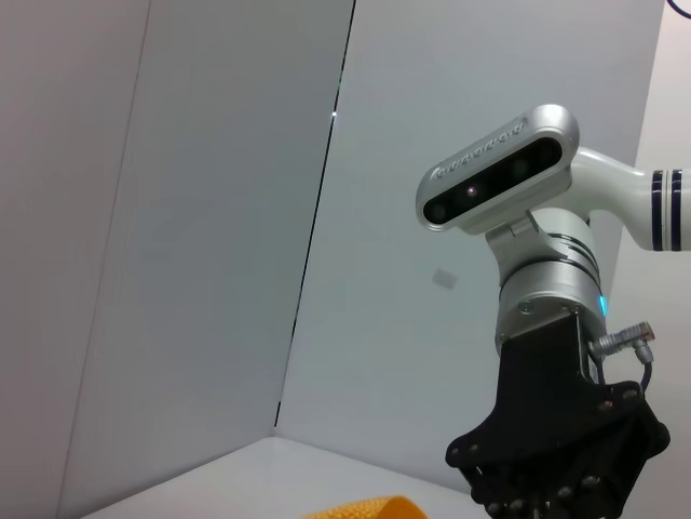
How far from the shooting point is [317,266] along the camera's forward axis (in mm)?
952

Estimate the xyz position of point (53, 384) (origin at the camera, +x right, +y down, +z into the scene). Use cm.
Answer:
(-23.0, 9.9, 53.7)

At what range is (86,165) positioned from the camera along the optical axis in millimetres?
531

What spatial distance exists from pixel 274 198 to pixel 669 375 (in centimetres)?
97.6

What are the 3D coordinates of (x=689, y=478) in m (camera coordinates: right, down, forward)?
(0.706, 0.434, 1.333)

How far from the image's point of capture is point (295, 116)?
852mm

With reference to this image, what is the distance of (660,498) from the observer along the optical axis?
135.0cm

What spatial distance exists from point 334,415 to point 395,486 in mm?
143

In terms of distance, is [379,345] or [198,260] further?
[379,345]

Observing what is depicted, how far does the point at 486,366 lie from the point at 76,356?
515 mm

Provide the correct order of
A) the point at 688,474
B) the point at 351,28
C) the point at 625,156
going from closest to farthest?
the point at 625,156
the point at 351,28
the point at 688,474

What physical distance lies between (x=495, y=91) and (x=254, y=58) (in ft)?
1.09

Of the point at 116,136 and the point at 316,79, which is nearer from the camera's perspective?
the point at 116,136

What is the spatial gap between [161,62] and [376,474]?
1.838 feet

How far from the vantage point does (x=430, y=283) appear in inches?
35.12

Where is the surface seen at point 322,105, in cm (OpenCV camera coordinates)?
(-2.2, -22.0, 92.3)

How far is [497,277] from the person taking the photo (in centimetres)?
86.1

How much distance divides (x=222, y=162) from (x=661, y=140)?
3.413 ft

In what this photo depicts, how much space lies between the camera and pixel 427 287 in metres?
0.89

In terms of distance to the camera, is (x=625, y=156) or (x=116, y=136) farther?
(x=625, y=156)

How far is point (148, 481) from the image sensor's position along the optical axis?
678mm

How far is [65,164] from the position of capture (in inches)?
20.10

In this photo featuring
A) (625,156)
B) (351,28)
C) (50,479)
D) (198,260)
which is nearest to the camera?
(50,479)
